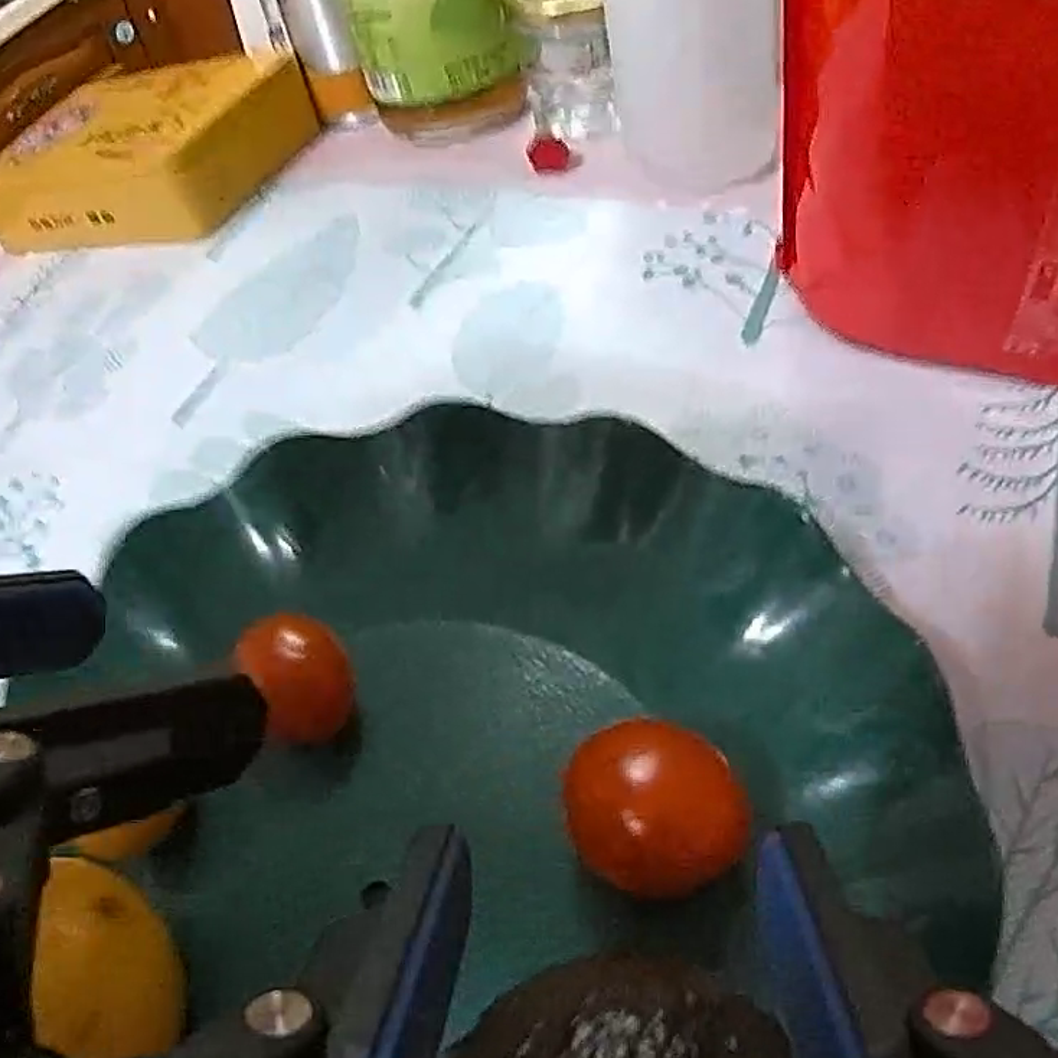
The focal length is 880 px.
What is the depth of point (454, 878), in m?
0.11
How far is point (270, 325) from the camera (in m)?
0.29
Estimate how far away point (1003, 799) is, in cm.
17.8
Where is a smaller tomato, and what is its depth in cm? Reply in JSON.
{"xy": [286, 655], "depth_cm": 18.3}
